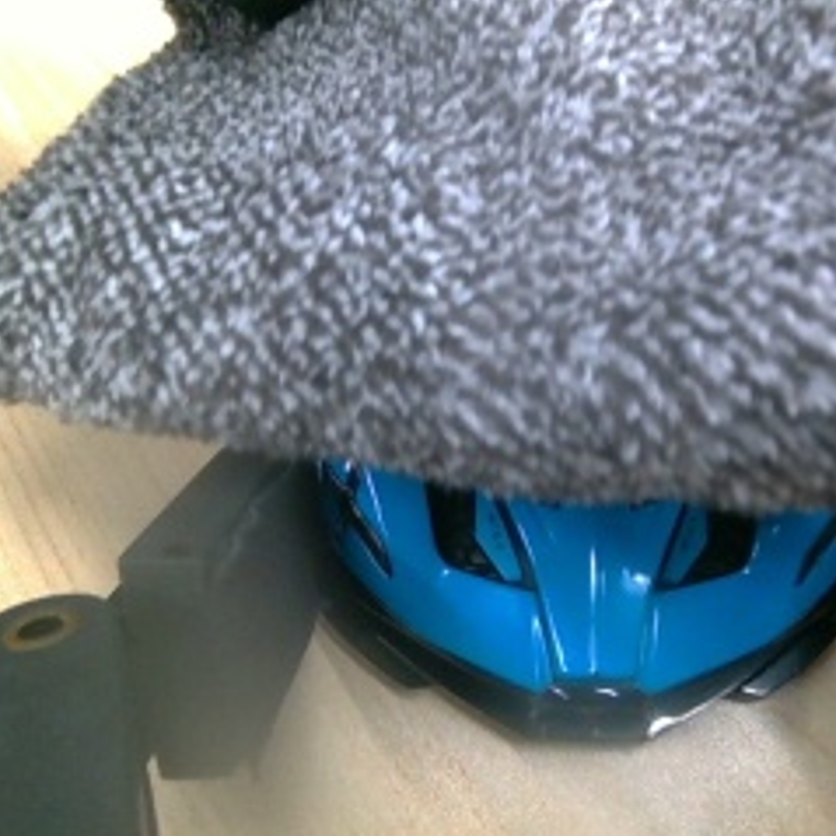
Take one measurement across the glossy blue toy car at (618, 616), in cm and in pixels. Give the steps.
Real size: about 5.3 cm
Endpoints: (342, 588), (829, 638)
Size in pixels = sqrt((829 - 342)^2 + (638 - 588)^2) = 490 px
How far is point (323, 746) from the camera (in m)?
0.095
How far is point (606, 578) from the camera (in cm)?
7.1
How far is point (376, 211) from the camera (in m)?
0.071
